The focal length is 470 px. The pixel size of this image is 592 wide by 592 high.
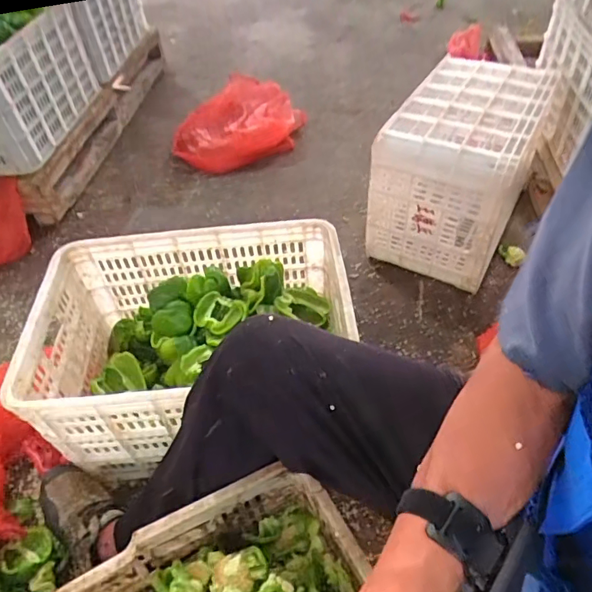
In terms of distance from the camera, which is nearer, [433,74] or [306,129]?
[433,74]

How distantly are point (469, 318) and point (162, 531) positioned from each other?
0.782 meters

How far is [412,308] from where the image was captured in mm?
1104

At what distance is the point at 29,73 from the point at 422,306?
118.8 cm

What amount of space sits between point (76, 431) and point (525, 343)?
2.119 ft

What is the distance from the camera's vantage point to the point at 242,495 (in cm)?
58.9

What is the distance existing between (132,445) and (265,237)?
43.3 cm

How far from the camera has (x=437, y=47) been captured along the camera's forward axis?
2532mm

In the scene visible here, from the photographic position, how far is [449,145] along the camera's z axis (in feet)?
3.445

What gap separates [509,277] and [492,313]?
155 mm

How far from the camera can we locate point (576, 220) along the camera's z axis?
320 mm

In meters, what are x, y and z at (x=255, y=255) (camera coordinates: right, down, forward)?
(-0.080, -0.081, 0.934)

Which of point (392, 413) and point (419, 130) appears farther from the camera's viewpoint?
point (419, 130)

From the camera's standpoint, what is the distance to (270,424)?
20.41 inches

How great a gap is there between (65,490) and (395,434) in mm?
577

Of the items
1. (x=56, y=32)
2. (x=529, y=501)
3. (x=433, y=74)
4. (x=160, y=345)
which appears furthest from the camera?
(x=56, y=32)

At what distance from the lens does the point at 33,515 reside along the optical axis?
82.8cm

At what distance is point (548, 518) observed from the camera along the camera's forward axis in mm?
329

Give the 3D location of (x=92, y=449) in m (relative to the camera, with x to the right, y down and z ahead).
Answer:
(-0.330, 0.248, 0.765)

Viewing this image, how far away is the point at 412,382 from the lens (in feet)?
1.695

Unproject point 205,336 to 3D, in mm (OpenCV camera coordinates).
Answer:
(-161, 72, 841)

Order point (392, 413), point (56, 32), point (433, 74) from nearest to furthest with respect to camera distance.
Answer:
1. point (392, 413)
2. point (433, 74)
3. point (56, 32)

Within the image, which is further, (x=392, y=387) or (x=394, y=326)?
(x=394, y=326)
